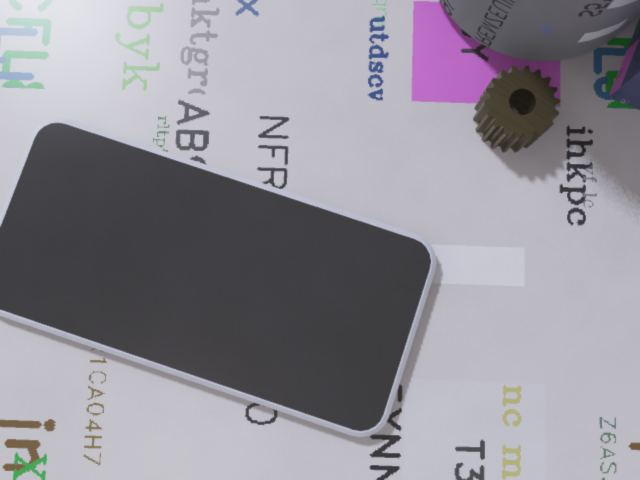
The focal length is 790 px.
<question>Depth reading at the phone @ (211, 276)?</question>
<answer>261 mm.</answer>
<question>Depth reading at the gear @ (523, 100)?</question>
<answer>266 mm.</answer>
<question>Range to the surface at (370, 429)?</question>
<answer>255 mm.</answer>
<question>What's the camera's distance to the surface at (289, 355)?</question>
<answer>258 mm.</answer>
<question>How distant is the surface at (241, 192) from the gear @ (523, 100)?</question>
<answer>99 mm.</answer>
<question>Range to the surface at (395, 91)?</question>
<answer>277 mm.</answer>
